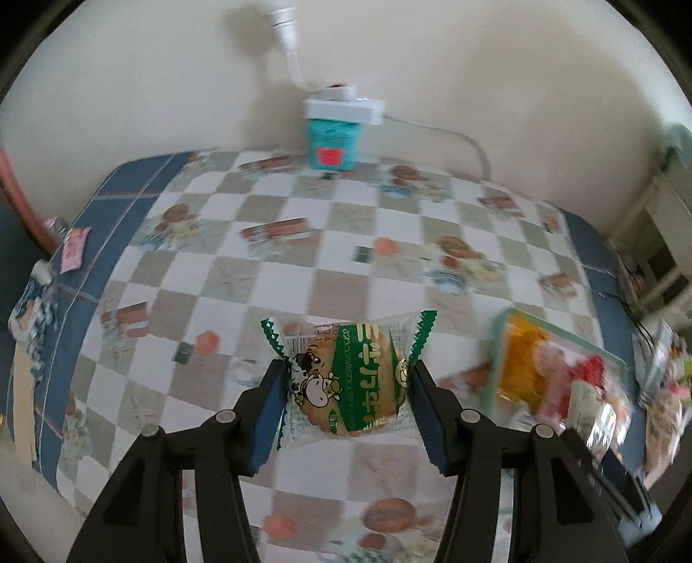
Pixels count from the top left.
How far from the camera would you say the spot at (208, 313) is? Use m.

about 0.277m

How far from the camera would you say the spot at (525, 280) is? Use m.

about 0.333m

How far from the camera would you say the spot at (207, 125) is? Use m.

about 0.402m

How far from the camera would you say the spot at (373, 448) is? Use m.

about 0.222m

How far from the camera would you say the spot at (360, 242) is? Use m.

about 0.340m

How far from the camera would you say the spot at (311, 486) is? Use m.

about 0.199m

